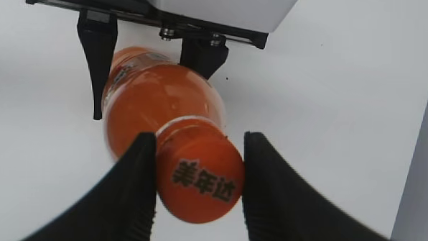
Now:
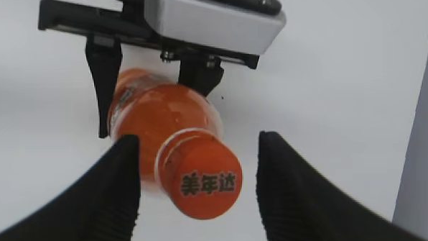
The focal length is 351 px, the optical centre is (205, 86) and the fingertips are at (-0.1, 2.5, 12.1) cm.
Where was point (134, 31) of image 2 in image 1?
[130, 5]
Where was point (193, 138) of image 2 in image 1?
[191, 128]
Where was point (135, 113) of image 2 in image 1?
[128, 95]
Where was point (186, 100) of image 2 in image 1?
[185, 83]
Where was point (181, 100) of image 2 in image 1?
[180, 83]
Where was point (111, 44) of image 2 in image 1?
[106, 20]
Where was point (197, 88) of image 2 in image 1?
[199, 70]
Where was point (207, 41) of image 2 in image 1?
[211, 17]
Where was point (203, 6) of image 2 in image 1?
out of view
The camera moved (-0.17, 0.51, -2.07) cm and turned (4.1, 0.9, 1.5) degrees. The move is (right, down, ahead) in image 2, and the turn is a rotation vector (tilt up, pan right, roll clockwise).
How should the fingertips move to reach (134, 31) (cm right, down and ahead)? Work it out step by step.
Match in image 1: (130, 5)
Lens distortion: small
Without the rotation = (130, 5) rotated by (-4.1, -0.9, -1.5) degrees = (124, 33)
Shift in x = 124 − 134 = -10 px
Pixels from centre = 124 − 205 = -81 px
Depth = (focal length × move right − pixels from centre × move ahead) / shift = (351 × (-0.17) − (-81) × (-2.07)) / (-10) = (-59.67 − 167.67) / (-10) = -227.34 / (-10) = 22.7 cm
Right of the camera = (x − centre x) × depth / focal length = (134 − 205) × 22.7 / 351 = -4.6 cm
Down from the camera = (y − centre y) × depth / focal length = (31 − 86) × 22.7 / 351 = -3.6 cm
Offset = (right, down, depth) − fingertips = (-4.6, -3.6, 22.7) − (-0.1, 2.5, 12.1) = (-4.5, -6.1, 10.6) cm
Would closing now pinch that exact spot? no
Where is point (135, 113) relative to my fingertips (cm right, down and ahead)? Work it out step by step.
Match in image 1: (128, 95)
Lens distortion: small
Without the rotation = (128, 95) rotated by (-4.1, -0.9, -1.5) degrees = (122, 122)
Shift in x = 122 − 135 = -13 px
Pixels from centre = 122 − 205 = -83 px
Depth = (focal length × move right − pixels from centre × move ahead) / shift = (351 × (-0.17) − (-83) × (-2.07)) / (-13) = (-59.67 − 171.81) / (-13) = -231.48 / (-13) = 17.8 cm
Right of the camera = (x − centre x) × depth / focal length = (135 − 205) × 17.8 / 351 = -3.5 cm
Down from the camera = (y − centre y) × depth / focal length = (113 − 86) × 17.8 / 351 = 1.4 cm
Offset = (right, down, depth) − fingertips = (-3.5, 1.4, 17.8) − (-0.1, 2.5, 12.1) = (-3.4, -1.1, 5.7) cm
Would closing now pinch that exact spot? no
